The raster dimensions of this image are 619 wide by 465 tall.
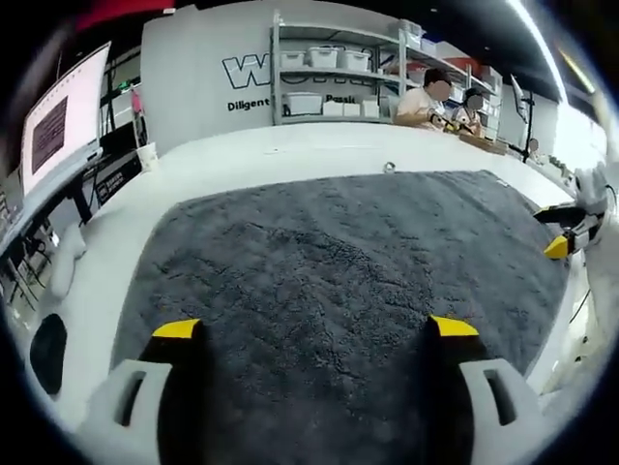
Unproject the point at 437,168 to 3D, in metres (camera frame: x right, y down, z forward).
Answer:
(0.269, -0.138, 0.368)

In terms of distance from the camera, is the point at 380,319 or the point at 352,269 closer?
the point at 380,319

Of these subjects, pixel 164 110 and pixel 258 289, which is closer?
pixel 258 289

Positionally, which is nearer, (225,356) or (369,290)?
(225,356)

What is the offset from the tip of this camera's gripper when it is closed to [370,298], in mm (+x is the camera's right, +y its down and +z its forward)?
(40, -7, 2)

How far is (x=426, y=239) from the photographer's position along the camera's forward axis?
17.3 centimetres

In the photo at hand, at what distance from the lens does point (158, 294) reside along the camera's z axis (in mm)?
125

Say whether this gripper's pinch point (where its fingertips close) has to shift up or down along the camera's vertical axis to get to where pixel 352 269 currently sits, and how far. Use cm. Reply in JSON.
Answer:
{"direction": "up", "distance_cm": 2.2}

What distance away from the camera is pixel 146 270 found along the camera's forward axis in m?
0.145

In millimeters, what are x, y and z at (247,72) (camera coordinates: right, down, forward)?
(-811, -1954, 1839)

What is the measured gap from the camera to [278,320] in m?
0.115

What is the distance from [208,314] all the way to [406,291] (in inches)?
5.38

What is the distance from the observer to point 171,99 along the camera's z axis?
5.479 ft

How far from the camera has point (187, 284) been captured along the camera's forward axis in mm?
137

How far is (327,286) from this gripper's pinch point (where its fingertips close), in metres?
0.022

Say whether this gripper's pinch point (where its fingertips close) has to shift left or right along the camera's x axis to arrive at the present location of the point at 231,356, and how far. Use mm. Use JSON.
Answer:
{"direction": "left", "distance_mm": 44}

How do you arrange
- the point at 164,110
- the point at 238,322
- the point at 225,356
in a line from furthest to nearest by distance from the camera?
the point at 164,110
the point at 238,322
the point at 225,356

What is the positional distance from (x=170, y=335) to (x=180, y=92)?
2.857m

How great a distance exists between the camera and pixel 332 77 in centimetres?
212.3

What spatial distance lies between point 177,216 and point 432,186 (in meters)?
0.376

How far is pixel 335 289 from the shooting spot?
0.134 meters

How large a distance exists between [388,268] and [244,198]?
19.7 centimetres

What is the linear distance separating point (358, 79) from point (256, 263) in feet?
9.931

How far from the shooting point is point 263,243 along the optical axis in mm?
177

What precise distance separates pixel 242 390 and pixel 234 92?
2.756 meters

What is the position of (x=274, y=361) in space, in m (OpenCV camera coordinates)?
(-0.021, 0.070, 0.093)

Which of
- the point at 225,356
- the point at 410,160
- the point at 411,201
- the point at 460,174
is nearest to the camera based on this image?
the point at 225,356
